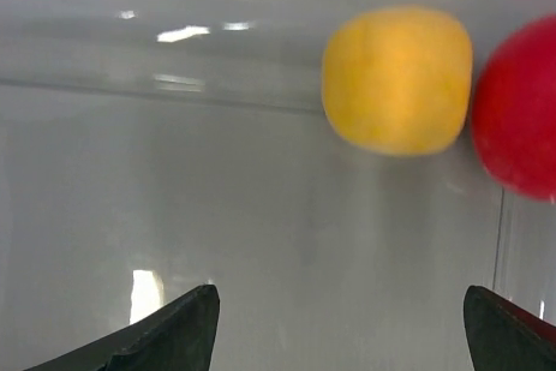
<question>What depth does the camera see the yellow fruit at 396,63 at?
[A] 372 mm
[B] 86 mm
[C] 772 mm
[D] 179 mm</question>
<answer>[D]</answer>
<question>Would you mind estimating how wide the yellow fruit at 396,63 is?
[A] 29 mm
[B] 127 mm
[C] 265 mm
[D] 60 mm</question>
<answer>[D]</answer>
